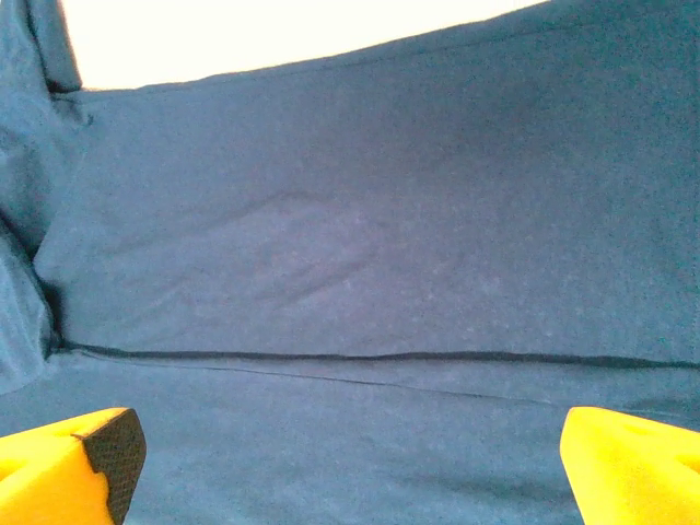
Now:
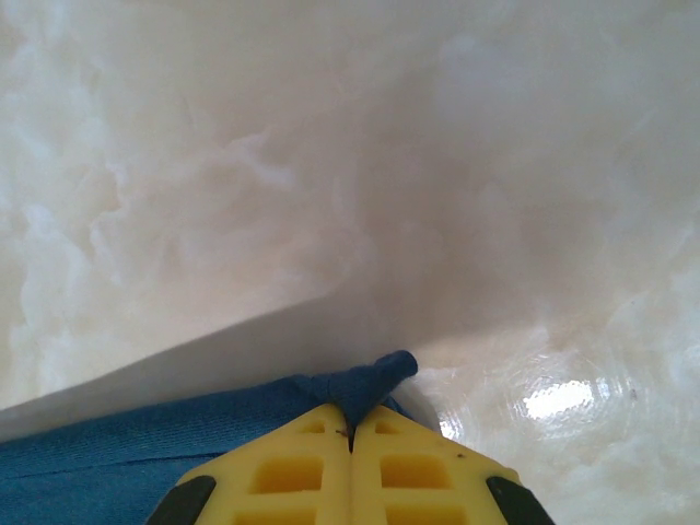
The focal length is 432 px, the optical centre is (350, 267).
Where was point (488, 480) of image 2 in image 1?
on the gripper
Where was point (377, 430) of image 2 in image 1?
on the gripper
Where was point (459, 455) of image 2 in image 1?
on the gripper
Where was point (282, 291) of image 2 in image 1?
out of view
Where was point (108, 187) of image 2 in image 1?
out of view
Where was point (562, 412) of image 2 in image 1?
out of view
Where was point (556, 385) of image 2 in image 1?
out of view
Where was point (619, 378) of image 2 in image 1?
out of view
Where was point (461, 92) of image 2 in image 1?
out of view
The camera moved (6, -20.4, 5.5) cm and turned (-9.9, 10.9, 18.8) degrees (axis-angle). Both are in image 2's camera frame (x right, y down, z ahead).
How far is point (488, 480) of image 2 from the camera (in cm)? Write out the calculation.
Same point in image 1: it moves with the camera, so can't triangulate
Estimated depth ≈ 6.2 cm
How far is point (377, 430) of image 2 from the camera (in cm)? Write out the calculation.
Same point in image 1: it moves with the camera, so can't triangulate
Estimated depth ≈ 8.1 cm
